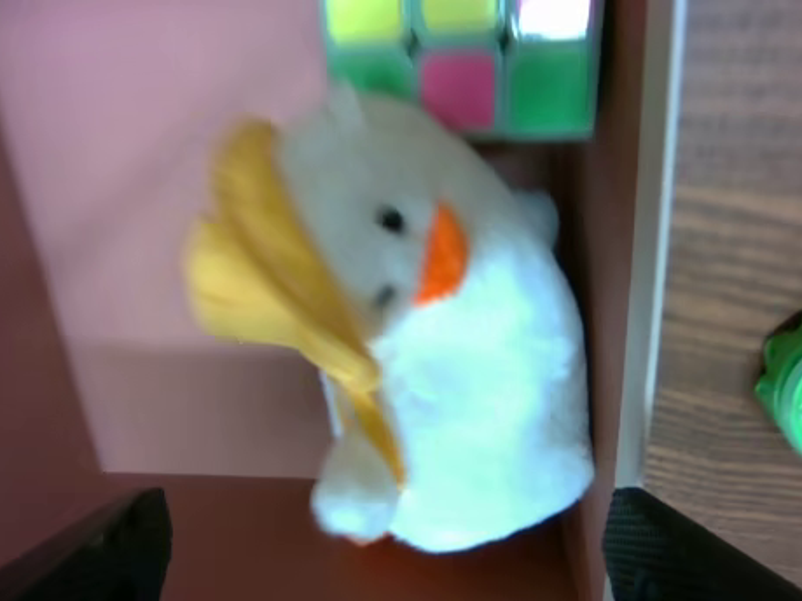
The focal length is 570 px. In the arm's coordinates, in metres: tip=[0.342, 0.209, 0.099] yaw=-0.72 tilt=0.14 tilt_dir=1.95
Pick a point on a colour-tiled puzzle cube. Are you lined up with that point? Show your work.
Colour-tiled puzzle cube: pixel (490, 60)
Going straight down, the gripper lands at: (399, 403)
Error right in the image ≈ 0.015 m
Error up in the image ≈ 0.073 m
Image right, in the arm's axes = (cos(yaw), sin(yaw)) = (cos(-0.72), sin(-0.72)) = (0.752, -0.659)
Image up, in the arm's axes = (-sin(yaw), cos(yaw)) = (0.659, 0.752)
Move = error right × image right + error up × image up = 0.015 × (0.752, -0.659) + 0.073 × (0.659, 0.752) = (0.059, 0.045) m
Target = tip + move = (0.342, 0.209) + (0.059, 0.045) = (0.401, 0.254) m
Length of the move = √(0.059² + 0.045²) = 0.074 m
Lined up (within 0.02 m)? 0.074 ≥ 0.02, so no
